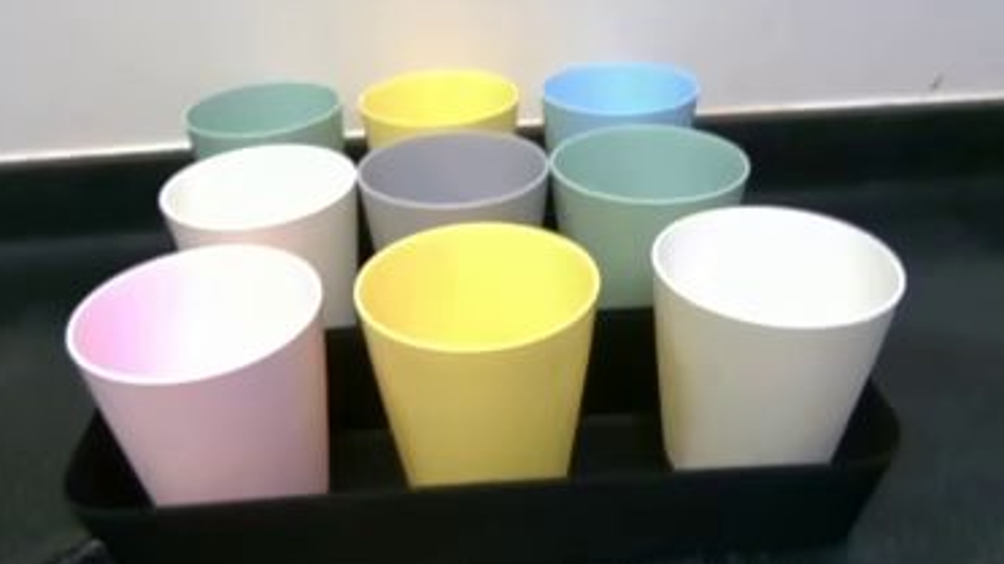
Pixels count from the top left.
### Estimate the camera's range to the pink cup. [centimeters] Reply in plain English.
30.5 cm from the camera.

### Before the grasp: does the pink cup fit within a 4 cm grip aperture? Answer yes or no.
No

### How far from the camera would you say the black tray is (centimeters)? Reply in plain English.
It's about 27.9 cm away.

